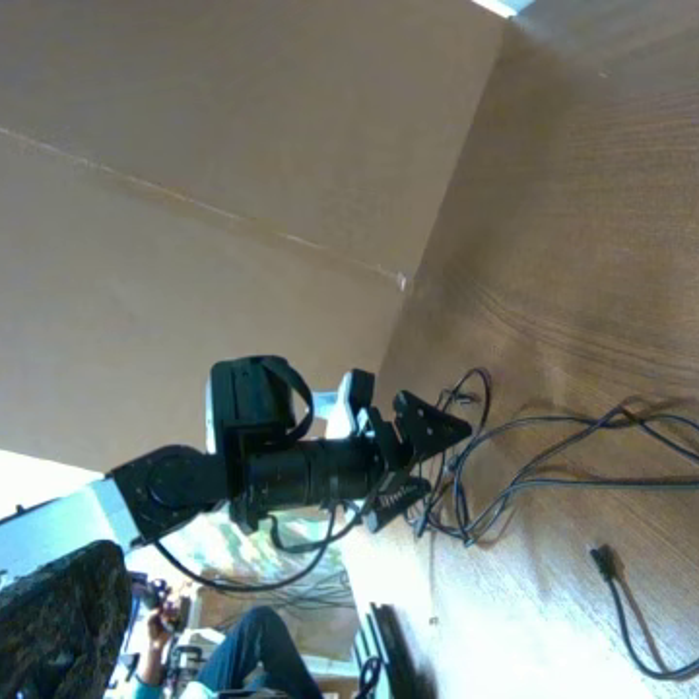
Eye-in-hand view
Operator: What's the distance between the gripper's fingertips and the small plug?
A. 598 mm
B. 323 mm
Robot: B
